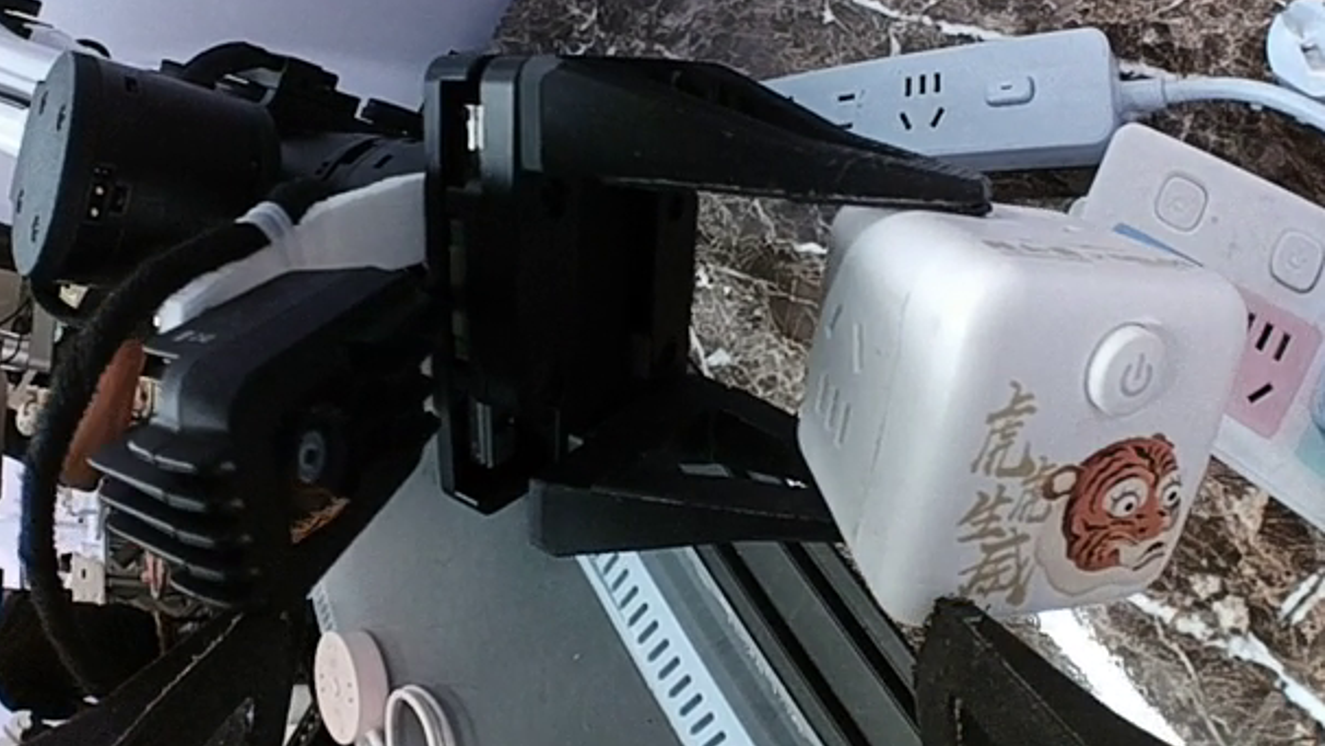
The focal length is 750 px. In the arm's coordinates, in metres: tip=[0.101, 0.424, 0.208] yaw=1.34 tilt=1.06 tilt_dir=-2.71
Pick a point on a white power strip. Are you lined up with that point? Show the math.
White power strip: pixel (1166, 193)
Spot straight below the gripper: (1034, 538)
Error right in the picture ~ 0.067 m
Error up in the picture ~ 0.099 m
Picture right, in the arm's axes = (cos(yaw), sin(yaw)) = (cos(1.34), sin(1.34)) = (0.229, 0.973)
Picture up, in the arm's axes = (-sin(yaw), cos(yaw)) = (-0.973, 0.229)
Move = error right * picture right + error up * picture up = 0.067 * (0.229, 0.973) + 0.099 * (-0.973, 0.229) = (-0.081, 0.088) m
Goal = tip + move = (0.101, 0.424) + (-0.081, 0.088) = (0.020, 0.512) m
Length of the move = sqrt((-0.081)**2 + 0.088**2) = 0.120 m
Lined up (within 0.02 m)? 0.120 >= 0.02, so no
